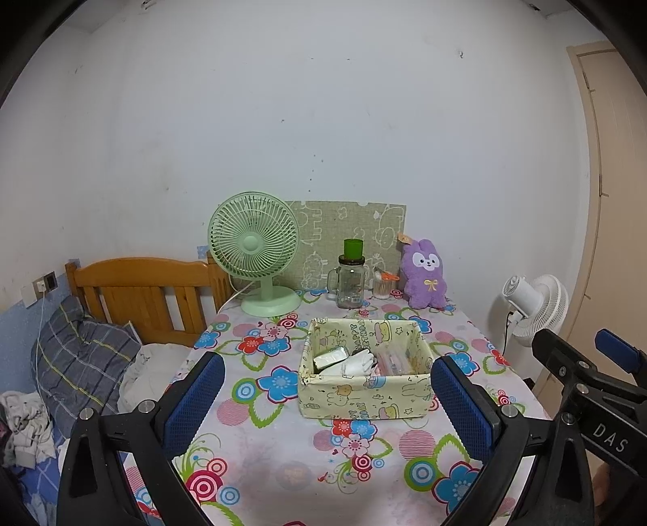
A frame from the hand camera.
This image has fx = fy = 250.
1. What depth would a depth sensor at the camera report for the spot at pixel <376, 380>?
29.9 centimetres
2. What is the distance between the camera and the spot at pixel <426, 93>?
58.4 centimetres
3. Which is the more faraway one, the spot at pixel <377, 339> or the spot at pixel <229, 89>?
the spot at pixel <229, 89>
4. Which of the spot at pixel <265, 453> and the spot at pixel <525, 363> is at the front, depth-wise?
the spot at pixel <265, 453>
5. How far would I have to move to get from the spot at pixel <525, 363> to the spot at pixel <377, 339> in a straight line?
126.2 centimetres
6. From where this photo was taken, how far away is the spot at pixel <314, 107>?
61.0 centimetres
